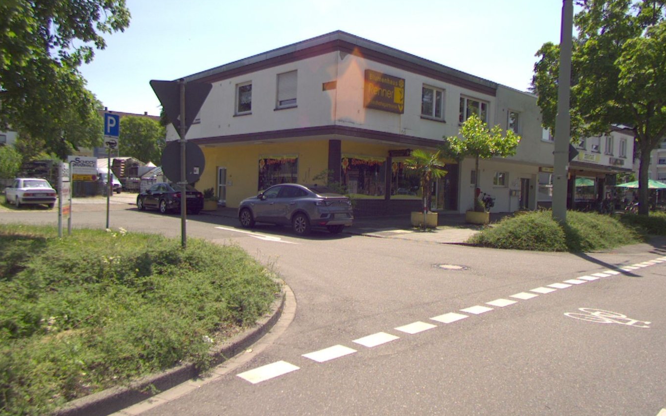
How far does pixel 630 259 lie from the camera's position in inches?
511

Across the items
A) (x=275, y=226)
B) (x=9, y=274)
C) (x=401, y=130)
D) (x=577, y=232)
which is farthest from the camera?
(x=401, y=130)

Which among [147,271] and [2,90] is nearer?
[147,271]

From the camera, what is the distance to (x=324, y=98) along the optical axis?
18.5 meters

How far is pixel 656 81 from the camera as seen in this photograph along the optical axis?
19447mm

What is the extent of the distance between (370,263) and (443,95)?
15.1 metres

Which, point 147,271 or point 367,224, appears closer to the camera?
point 147,271

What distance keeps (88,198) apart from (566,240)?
2896 centimetres

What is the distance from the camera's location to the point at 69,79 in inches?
484

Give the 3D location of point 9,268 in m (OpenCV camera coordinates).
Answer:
(-3.40, 0.61, 4.86)

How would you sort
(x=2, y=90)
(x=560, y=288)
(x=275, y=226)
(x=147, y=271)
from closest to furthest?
(x=147, y=271)
(x=560, y=288)
(x=2, y=90)
(x=275, y=226)

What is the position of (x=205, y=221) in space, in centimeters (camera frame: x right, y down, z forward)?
(-497, 49, 1864)

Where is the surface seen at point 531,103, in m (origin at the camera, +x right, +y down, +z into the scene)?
(11.30, -5.80, 29.15)

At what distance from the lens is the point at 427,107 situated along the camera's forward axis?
22960 millimetres

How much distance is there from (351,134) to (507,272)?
1089 cm

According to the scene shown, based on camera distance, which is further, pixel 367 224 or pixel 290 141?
pixel 290 141

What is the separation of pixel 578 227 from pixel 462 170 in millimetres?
13012

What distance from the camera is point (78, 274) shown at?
5108 millimetres

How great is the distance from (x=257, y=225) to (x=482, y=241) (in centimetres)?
768

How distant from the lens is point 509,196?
32.1 m

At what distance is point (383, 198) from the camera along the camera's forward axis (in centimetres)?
2345

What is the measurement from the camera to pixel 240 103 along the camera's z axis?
23.2 meters

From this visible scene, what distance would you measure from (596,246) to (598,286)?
23.1ft
